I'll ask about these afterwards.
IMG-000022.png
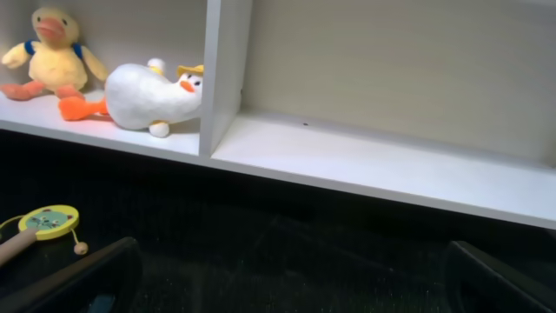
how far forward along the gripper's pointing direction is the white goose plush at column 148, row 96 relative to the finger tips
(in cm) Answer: 23.1 cm
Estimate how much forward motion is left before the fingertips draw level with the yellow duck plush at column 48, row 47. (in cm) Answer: 32.1 cm
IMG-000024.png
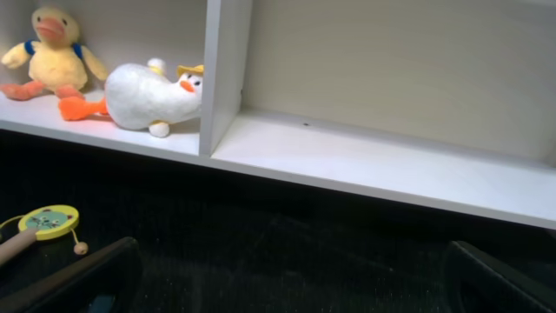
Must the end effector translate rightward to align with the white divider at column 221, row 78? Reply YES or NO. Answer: NO
